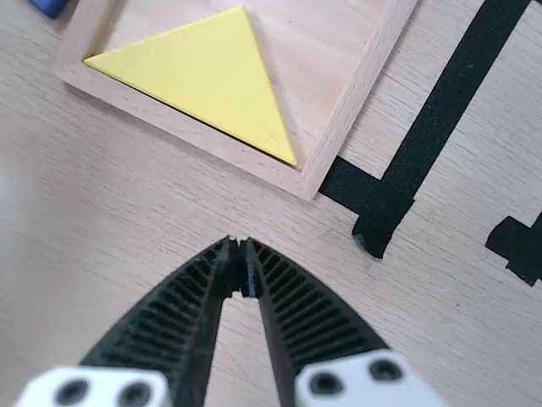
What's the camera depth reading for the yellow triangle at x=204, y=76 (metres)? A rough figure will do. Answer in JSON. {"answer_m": 0.17}
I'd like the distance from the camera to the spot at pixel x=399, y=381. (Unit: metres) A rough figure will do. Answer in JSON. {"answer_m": 0.07}
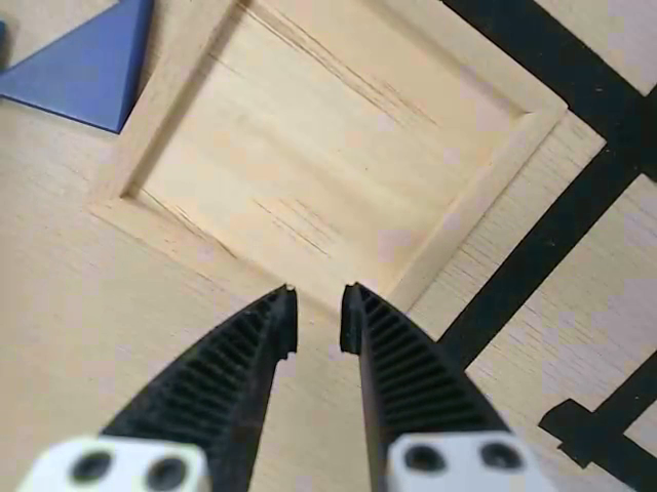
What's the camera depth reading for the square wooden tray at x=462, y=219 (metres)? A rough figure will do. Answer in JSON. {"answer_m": 0.17}
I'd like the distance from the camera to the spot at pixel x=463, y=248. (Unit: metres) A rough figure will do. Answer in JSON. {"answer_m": 0.18}
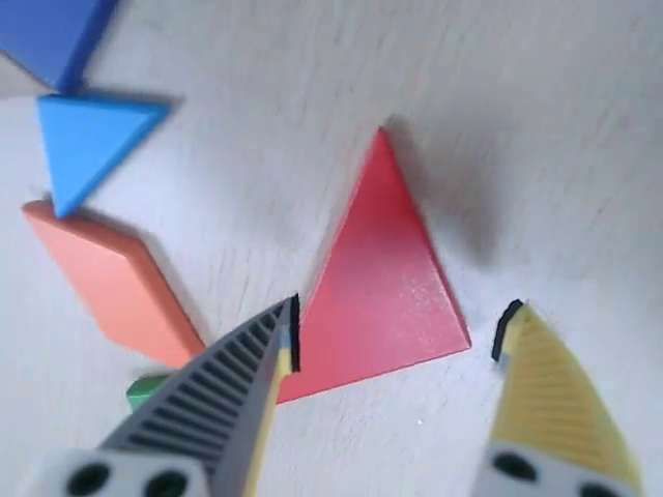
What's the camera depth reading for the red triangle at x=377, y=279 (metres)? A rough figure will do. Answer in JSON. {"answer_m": 0.14}
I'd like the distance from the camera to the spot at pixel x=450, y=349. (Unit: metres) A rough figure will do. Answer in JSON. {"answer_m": 0.14}
